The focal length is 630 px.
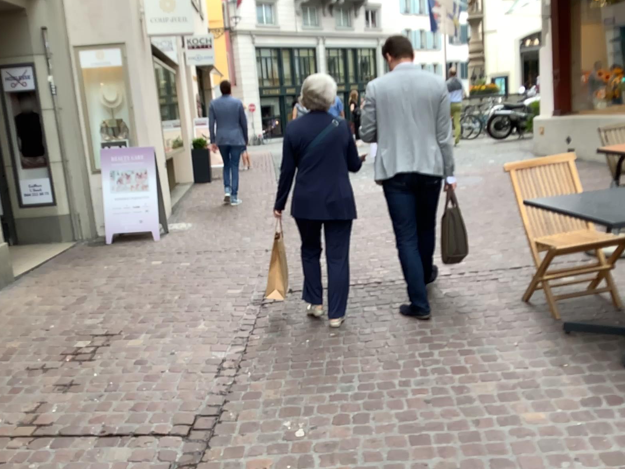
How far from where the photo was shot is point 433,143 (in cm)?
389

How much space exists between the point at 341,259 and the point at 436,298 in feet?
2.62

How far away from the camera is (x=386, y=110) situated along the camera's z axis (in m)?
3.89

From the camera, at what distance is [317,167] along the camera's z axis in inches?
152

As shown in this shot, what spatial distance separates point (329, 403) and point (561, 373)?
114 centimetres

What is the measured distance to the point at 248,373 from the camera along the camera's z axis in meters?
3.55

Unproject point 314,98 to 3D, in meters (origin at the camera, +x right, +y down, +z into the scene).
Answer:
(0.01, -0.81, 3.78)

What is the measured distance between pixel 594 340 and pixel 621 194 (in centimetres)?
85

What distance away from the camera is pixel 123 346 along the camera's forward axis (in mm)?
4051

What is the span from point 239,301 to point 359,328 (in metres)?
1.18

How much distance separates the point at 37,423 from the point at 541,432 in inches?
92.8

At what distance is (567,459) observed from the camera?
244cm

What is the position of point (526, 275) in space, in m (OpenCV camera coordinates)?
(1.54, 0.29, 4.65)

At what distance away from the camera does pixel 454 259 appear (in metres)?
4.20

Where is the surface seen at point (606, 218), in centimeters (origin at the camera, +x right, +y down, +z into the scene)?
(130, -7, 286)

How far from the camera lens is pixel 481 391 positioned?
3.04m

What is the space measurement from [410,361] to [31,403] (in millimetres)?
2055

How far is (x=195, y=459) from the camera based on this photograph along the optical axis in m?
2.73
